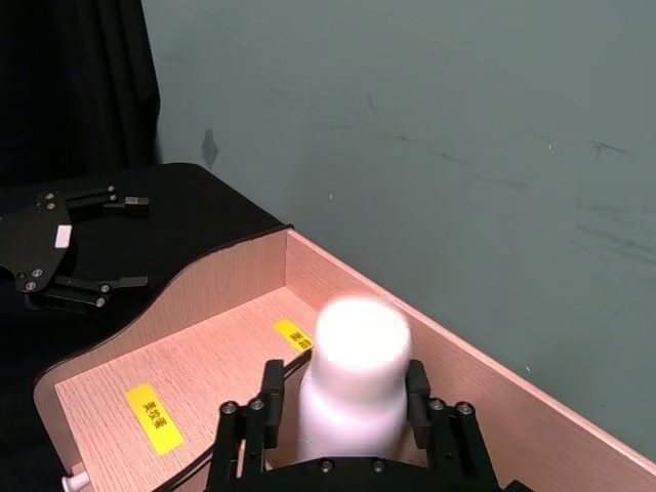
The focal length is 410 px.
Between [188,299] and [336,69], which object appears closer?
[188,299]

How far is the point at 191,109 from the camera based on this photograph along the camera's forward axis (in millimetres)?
767

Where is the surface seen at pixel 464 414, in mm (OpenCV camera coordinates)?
(46, 56, 133)

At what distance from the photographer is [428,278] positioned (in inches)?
17.13

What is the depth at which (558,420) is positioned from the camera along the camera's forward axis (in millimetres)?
186

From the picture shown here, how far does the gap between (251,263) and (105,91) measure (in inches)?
28.35

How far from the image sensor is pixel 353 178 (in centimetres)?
48.3

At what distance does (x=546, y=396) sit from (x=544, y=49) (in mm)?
241

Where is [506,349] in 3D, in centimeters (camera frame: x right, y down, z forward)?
(17.4, 9.9, 38.6)

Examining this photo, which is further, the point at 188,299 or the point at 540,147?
the point at 540,147

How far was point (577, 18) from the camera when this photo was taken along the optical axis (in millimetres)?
269

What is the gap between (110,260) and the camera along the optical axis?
0.493 metres

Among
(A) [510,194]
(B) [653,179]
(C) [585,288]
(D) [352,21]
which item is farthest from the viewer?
(D) [352,21]

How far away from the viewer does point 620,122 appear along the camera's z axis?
0.877 ft

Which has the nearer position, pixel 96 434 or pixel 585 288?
pixel 96 434

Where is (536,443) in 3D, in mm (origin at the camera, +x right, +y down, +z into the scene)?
(104, 97, 198)

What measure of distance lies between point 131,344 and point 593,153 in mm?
343

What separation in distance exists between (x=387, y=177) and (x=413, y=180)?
0.035m

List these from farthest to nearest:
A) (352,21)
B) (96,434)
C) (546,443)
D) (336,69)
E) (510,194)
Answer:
(336,69) > (352,21) > (510,194) > (96,434) > (546,443)

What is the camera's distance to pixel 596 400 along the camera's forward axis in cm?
33.3

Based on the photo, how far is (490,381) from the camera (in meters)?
0.209

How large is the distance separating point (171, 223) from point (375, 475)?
54.6cm

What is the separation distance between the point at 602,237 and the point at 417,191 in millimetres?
169
